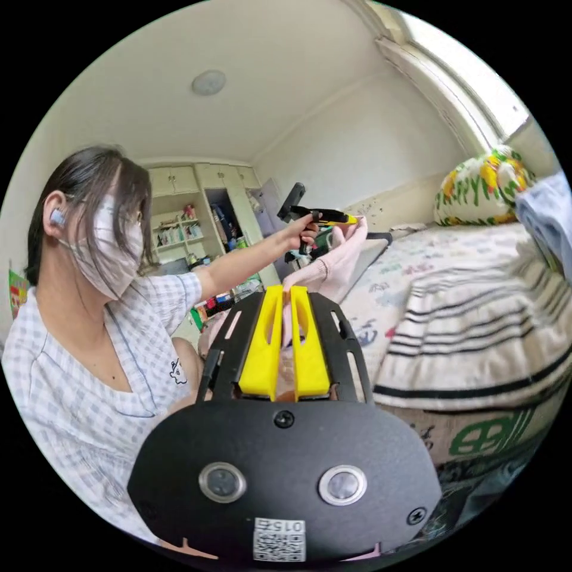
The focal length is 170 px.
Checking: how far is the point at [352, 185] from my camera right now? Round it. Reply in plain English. 2.1 metres, roughly.
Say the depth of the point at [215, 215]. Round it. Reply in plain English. About 2.5 metres from the camera.
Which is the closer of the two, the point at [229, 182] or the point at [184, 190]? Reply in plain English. The point at [184, 190].
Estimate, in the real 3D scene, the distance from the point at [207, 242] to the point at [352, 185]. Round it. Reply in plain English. 2.5 metres
